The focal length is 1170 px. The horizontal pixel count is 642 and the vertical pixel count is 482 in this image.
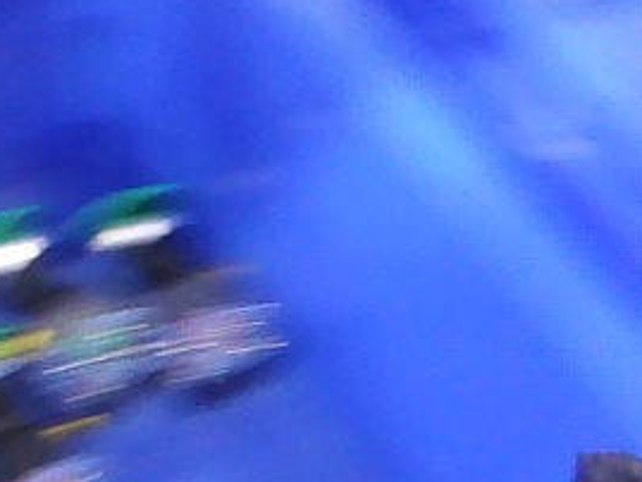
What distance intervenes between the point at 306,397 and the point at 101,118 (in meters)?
0.130

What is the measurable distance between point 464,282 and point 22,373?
15.7 centimetres

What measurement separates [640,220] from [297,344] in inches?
5.40

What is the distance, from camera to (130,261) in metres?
0.407

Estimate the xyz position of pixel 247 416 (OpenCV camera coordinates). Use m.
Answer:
(-0.026, 0.062, 0.409)

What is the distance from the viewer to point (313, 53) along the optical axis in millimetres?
312

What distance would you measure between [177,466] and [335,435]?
56 millimetres

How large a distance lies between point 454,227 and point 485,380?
0.150ft

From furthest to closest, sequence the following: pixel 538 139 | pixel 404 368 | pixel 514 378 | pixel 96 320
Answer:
1. pixel 96 320
2. pixel 404 368
3. pixel 538 139
4. pixel 514 378

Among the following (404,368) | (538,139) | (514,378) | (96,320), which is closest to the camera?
(514,378)

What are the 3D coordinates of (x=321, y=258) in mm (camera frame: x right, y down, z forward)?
(0, 6, 362)

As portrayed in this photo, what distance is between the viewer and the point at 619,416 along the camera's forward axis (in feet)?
0.888

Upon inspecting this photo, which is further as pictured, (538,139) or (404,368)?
(404,368)

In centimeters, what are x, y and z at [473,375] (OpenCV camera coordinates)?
(4.1, 3.6, 31.7)

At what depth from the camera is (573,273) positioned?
0.894 feet

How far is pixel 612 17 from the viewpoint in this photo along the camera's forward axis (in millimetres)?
551

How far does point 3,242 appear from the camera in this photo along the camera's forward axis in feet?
1.291

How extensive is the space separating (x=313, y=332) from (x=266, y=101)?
3.39 inches

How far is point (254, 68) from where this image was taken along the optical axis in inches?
13.50

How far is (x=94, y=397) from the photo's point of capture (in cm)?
38.0

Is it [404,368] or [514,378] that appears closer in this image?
[514,378]

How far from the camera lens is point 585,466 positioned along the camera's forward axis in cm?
10.6
